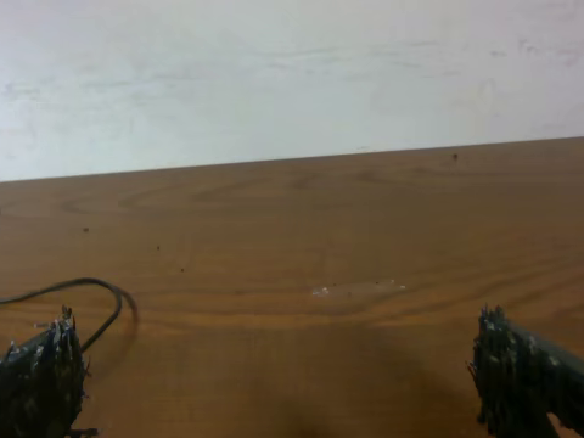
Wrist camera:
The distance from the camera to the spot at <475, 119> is 23.0 inches.
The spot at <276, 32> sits 20.4 inches from the camera.
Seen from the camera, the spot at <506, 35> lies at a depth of 20.9 inches.
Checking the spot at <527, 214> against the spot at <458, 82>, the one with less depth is the spot at <527, 214>.
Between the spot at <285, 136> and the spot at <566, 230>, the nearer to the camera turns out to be the spot at <566, 230>.
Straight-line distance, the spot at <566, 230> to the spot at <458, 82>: 10.2 inches.
